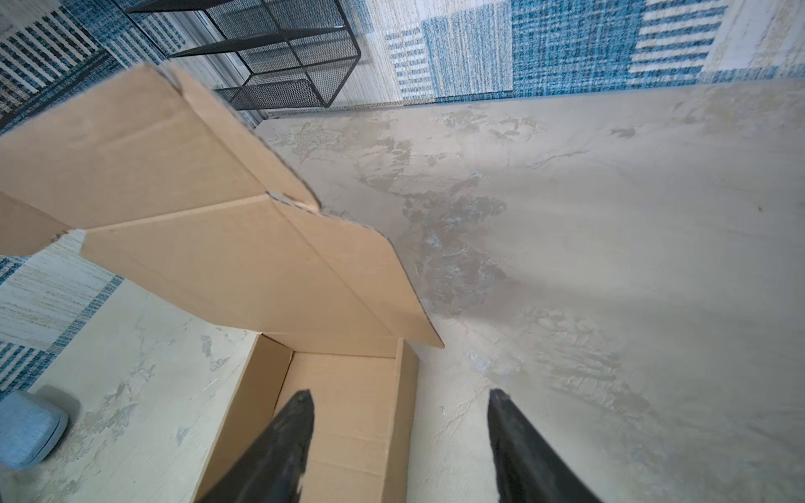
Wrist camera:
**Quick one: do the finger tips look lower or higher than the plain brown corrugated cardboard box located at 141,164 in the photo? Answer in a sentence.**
In the photo, the finger tips appear lower than the plain brown corrugated cardboard box located at 141,164.

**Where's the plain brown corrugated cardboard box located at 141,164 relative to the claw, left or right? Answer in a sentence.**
Aligning the TCP with the plain brown corrugated cardboard box located at 141,164 requires a shift to the left.

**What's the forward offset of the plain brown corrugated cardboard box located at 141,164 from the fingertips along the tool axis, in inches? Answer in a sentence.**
Along where the gripper points, the separation between its tips and the plain brown corrugated cardboard box located at 141,164 is 2 inches.

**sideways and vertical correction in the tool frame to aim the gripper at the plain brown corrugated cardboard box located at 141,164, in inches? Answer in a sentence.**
The in-plane displacement from the gripper axis to the plain brown corrugated cardboard box located at 141,164 amounts to 4 inches to the left and 3 inches up.

